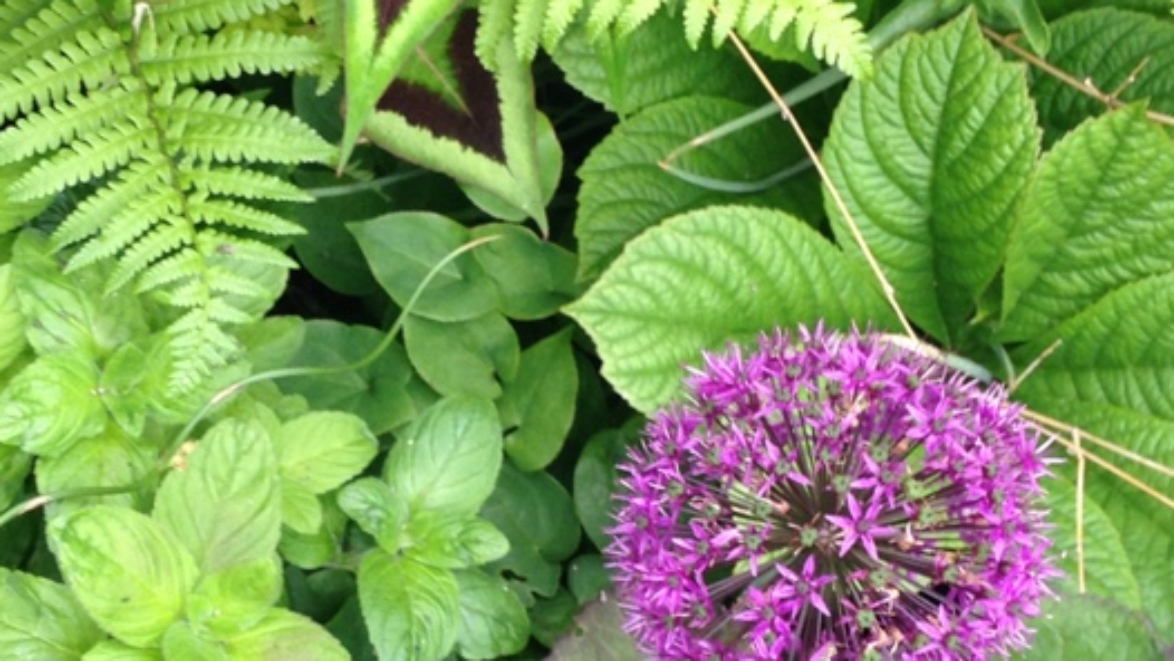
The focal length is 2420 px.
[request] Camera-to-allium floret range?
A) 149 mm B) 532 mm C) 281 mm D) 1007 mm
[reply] B
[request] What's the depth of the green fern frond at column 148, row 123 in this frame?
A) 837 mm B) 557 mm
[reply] B
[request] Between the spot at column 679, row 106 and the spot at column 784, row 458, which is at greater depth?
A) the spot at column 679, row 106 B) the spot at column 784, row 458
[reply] A
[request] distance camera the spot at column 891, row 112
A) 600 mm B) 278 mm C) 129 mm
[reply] A
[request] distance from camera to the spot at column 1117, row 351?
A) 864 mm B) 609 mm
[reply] B
